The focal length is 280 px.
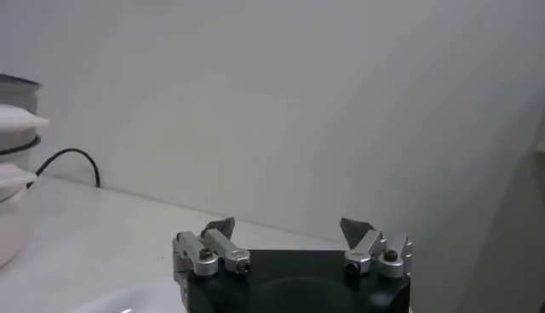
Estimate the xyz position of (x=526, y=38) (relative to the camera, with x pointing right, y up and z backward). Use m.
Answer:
(0.436, 0.207, -0.482)

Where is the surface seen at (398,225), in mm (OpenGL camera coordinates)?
(249, -138, -561)

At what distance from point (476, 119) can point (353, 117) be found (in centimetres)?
22.3

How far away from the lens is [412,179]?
54.3 cm

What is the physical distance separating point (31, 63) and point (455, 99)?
881 mm

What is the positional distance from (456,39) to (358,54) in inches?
6.83

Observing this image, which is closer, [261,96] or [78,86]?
[261,96]

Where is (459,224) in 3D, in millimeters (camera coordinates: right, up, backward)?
(363, -131, -546)

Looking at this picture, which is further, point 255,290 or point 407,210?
point 407,210

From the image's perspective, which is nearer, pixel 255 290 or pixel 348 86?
pixel 255 290

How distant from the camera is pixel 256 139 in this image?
57.1 cm

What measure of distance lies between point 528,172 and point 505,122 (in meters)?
0.10

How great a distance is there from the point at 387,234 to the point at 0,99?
61.7 centimetres

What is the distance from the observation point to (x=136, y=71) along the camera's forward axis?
0.58 metres

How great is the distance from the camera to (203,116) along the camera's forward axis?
580 millimetres

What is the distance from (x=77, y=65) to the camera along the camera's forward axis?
0.60m

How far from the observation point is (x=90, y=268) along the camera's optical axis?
1.215 ft

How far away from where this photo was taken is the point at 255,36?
0.54 m

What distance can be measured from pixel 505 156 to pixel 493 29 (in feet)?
0.75

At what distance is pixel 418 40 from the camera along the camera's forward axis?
503 millimetres

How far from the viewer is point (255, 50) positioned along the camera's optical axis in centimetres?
54.6

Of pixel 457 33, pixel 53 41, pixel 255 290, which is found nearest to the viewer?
pixel 255 290

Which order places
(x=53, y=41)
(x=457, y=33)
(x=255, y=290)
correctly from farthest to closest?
(x=53, y=41) → (x=457, y=33) → (x=255, y=290)
